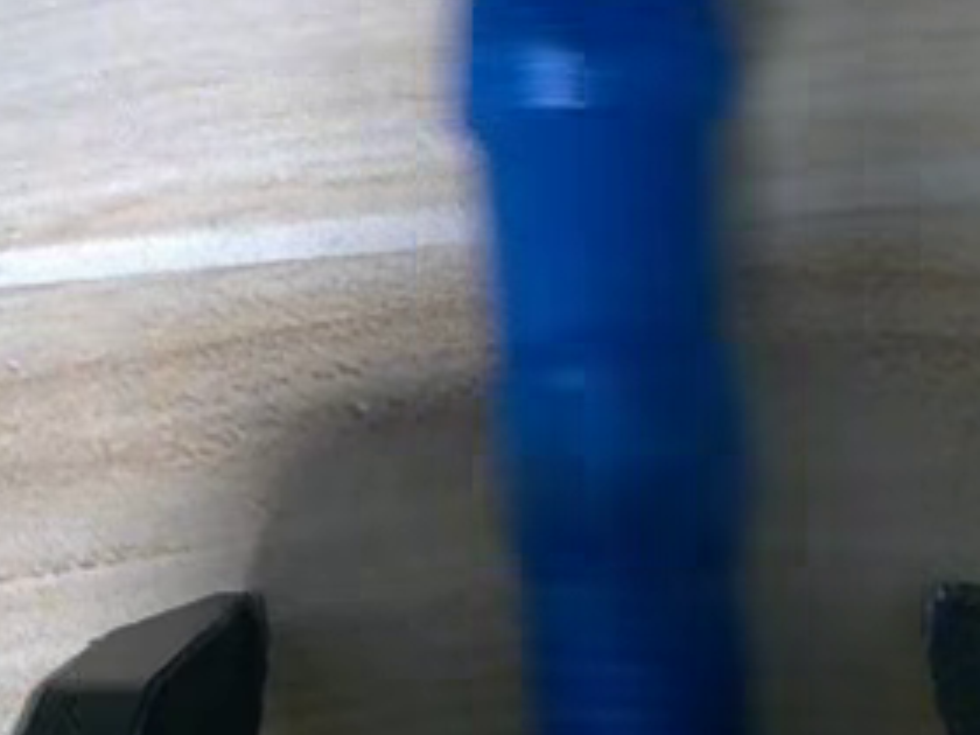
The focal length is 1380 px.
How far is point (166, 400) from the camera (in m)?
0.11
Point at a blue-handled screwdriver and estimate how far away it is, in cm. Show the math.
Location: (600, 474)
Edges: (512, 517), (742, 504)
Size in pixels = sqrt((742 - 512)**2 + (517 - 504)**2) = 230 px
True size ~ 1.6 cm
Distance = focal length * true size / size in pixels = 1380 * 1.6 / 230 = 9.6 cm
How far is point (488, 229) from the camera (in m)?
0.10
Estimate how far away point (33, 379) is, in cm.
11.0
